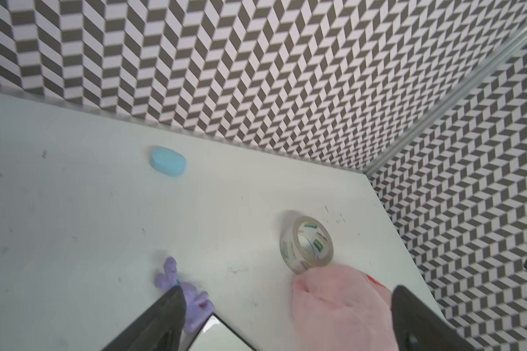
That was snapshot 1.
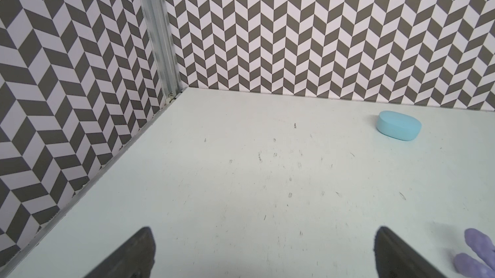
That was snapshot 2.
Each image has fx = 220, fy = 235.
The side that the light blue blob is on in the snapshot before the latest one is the left.
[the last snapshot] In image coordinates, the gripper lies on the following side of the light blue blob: left.
